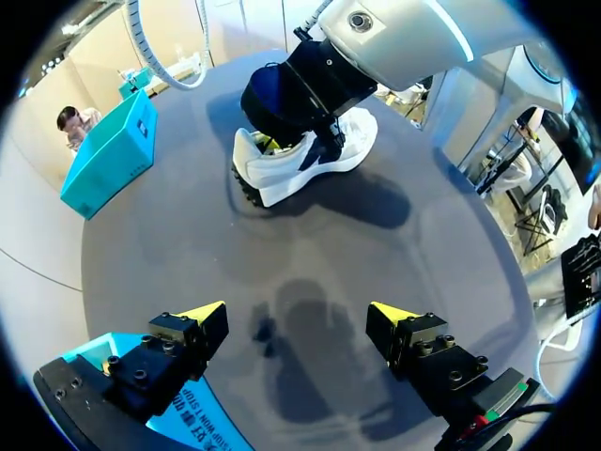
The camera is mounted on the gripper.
The distance from the camera to the point at [411, 233] comes out to 28.6 cm.
In this image, the depth of the point at [346, 296] is roughly 25.4 cm.
The Euclidean distance from the point at [326, 106] to the point at [318, 179] measures 19.0 cm.
Taking depth into account, the point at [152, 273] and the point at [346, 296] are 32.2 cm apart.
The point at [318, 179] is more remote from the camera than the point at [322, 282] by 7.0 cm.
